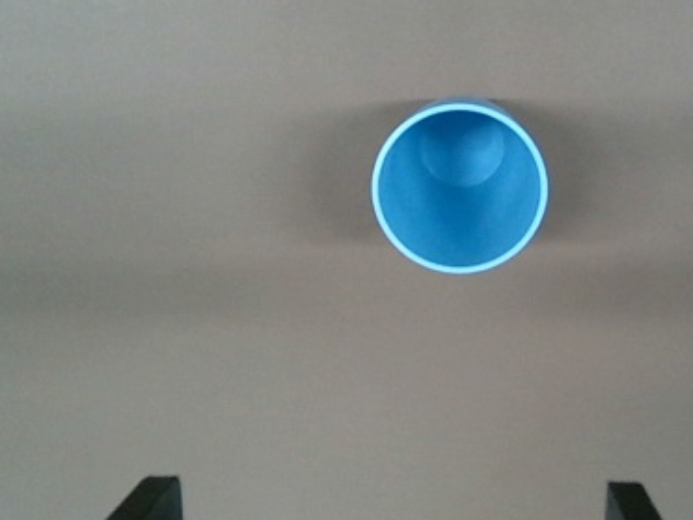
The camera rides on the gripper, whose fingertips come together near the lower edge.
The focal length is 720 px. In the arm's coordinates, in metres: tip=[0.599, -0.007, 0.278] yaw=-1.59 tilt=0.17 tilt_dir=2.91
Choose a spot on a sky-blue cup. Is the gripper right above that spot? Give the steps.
Sky-blue cup: pixel (457, 172)
Where the gripper would land: (435, 248)
Offset right in the picture: about 0.010 m
Offset up in the picture: about 0.019 m
Picture right, in the arm's axes = (cos(yaw), sin(yaw)) = (cos(-1.59), sin(-1.59)) = (-0.019, -1.000)
Picture up, in the arm's axes = (-sin(yaw), cos(yaw)) = (1.000, -0.019)
Move = offset right * picture right + offset up * picture up = 0.010 * (-0.019, -1.000) + 0.019 * (1.000, -0.019) = (0.019, -0.010) m
Goal = tip + move = (0.599, -0.007) + (0.019, -0.010) = (0.618, -0.017) m
Distance to move = sqrt(0.019^2 + (-0.010)^2) = 0.021 m
Lined up (within 0.02 m)? 0.021 >= 0.02, so no
